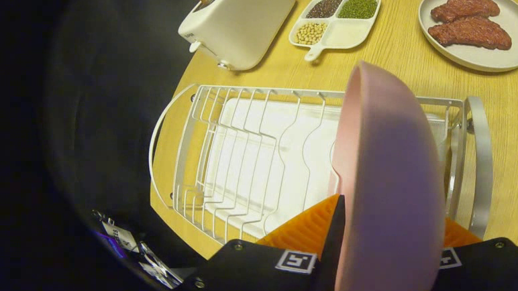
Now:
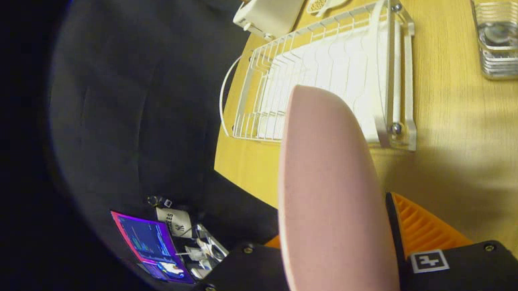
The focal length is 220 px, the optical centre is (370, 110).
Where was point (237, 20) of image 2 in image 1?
[183, 32]
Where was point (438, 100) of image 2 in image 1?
hidden
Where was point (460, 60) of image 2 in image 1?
[511, 201]
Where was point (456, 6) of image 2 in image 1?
out of view
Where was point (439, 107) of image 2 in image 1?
hidden
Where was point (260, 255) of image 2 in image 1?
on the gripper
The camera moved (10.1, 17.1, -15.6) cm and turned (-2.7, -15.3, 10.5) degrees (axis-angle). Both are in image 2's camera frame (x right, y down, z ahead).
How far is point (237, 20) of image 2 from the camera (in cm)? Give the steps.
Same point in image 1: (183, 32)
Lens distortion: too large to triangulate
Depth ~ 47.1 cm
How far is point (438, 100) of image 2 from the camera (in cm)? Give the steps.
Same point in image 1: hidden, so can't triangulate
Depth ~ 31.6 cm
